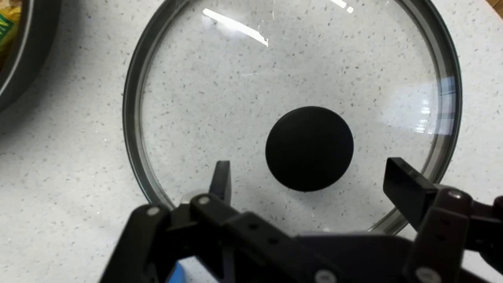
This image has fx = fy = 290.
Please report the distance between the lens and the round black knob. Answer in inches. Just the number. 7.3
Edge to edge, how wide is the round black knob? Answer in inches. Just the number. 2.3
